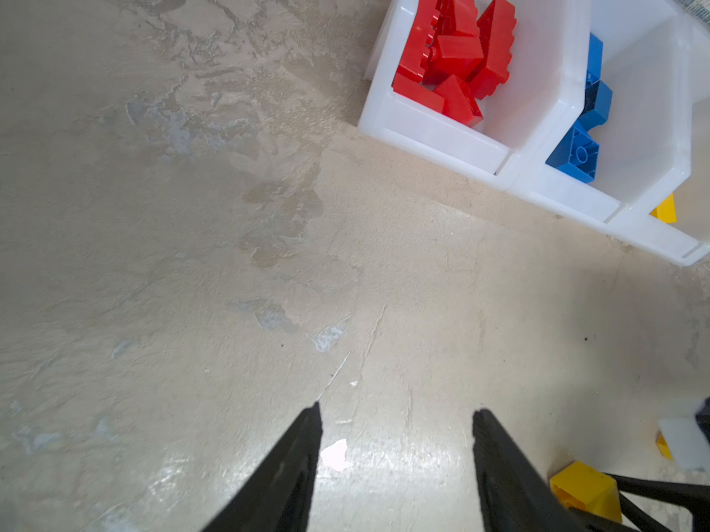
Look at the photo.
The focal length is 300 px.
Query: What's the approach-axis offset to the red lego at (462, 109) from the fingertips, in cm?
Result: The red lego at (462, 109): 16.8 centimetres.
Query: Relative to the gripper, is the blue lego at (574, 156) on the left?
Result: nope
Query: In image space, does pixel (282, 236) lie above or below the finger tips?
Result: Pixel (282, 236) appears above the finger tips in the photo.
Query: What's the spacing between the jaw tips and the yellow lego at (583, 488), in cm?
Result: roughly 23.3 centimetres
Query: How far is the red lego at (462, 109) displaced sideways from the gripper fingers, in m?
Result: 0.046 metres to the right to line up with the red lego at (462, 109).
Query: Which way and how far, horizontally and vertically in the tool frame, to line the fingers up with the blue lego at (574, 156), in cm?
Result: Aligning the claw with the blue lego at (574, 156) in the tool frame takes 14.5 centimetres to the right and 4.8 centimetres up.
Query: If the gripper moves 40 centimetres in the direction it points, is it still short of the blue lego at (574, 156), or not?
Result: nope
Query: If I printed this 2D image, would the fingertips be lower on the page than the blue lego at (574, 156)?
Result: Yep.
